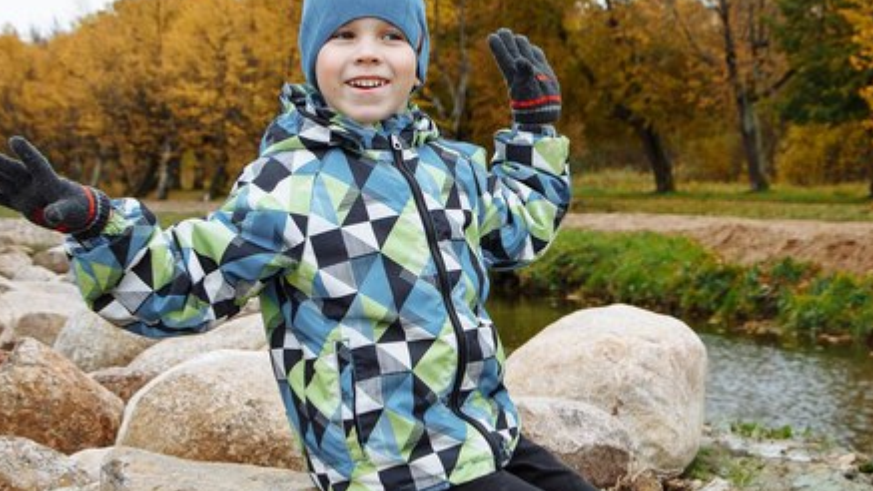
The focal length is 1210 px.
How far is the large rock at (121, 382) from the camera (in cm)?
658.2
